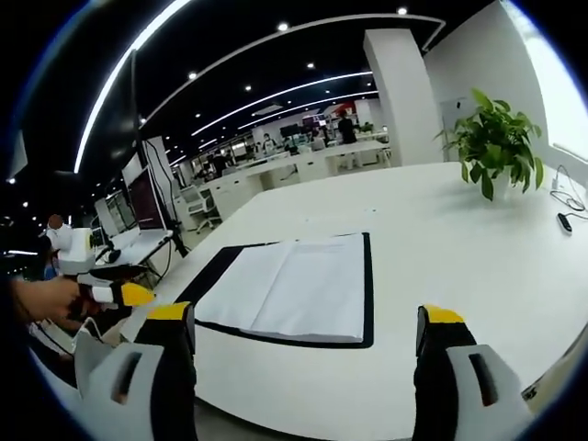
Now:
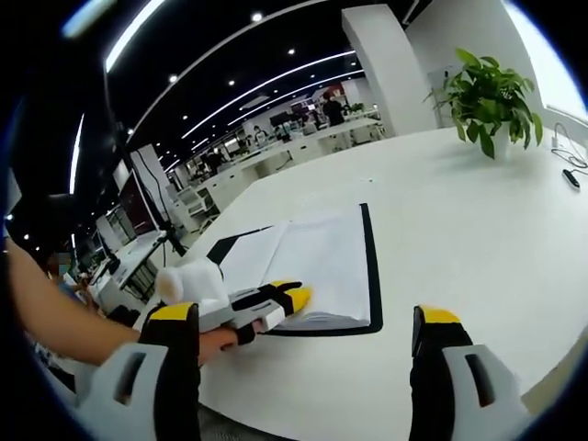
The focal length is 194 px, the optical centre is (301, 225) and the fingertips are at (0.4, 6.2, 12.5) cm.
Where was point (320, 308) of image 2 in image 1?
[318, 324]
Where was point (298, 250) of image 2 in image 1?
[301, 270]
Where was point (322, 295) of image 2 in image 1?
[320, 314]
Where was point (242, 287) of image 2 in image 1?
[244, 299]
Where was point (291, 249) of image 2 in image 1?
[295, 269]
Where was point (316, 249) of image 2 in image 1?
[319, 271]
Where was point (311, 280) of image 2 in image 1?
[312, 300]
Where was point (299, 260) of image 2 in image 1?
[302, 280]
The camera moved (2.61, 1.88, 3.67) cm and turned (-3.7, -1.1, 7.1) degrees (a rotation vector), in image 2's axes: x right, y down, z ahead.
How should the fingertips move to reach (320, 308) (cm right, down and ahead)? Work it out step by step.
In image 1: (318, 324)
Lens distortion: too large to triangulate
Depth by eye ≈ 23.8 cm
Right of the camera ≈ 2.5 cm
Down from the camera ≈ 10.8 cm
Offset = (right, down, depth) - fingertips = (2.5, 10.8, 23.8) - (0.4, 6.2, 12.5) = (2.1, 4.6, 11.3) cm
Between the fingers? no
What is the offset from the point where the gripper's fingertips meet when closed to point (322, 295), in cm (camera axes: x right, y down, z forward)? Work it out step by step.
In image 1: (320, 314)
Lens distortion: too large to triangulate
Depth by eye ≈ 25.8 cm
Right of the camera ≈ 2.8 cm
Down from the camera ≈ 9.7 cm
Offset = (right, down, depth) - fingertips = (2.8, 9.7, 25.8) - (0.4, 6.2, 12.5) = (2.4, 3.5, 13.3) cm
Between the fingers? no
